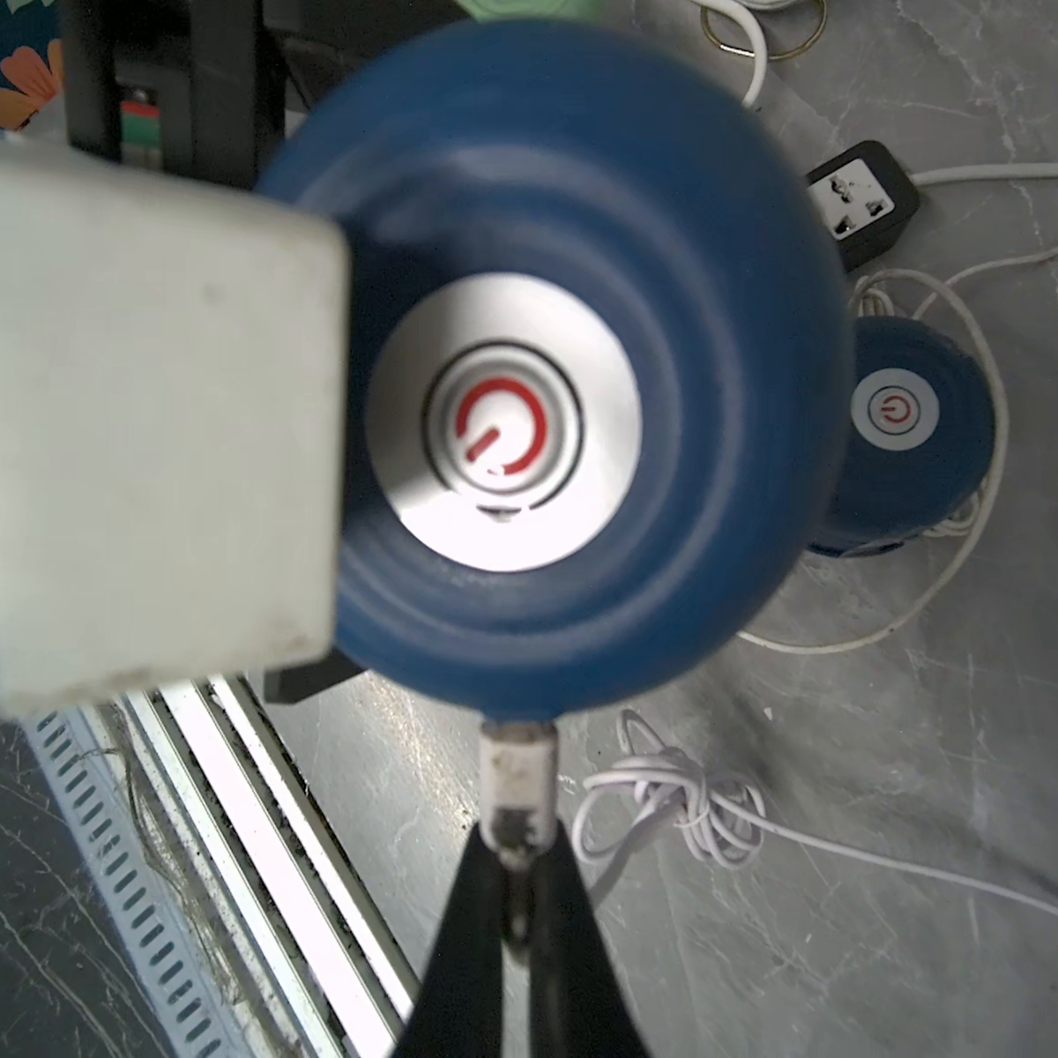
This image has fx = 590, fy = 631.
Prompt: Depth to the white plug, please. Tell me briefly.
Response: About 8.1 centimeters from the camera.

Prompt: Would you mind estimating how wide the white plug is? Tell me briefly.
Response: Probably around 1.1 centimeters.

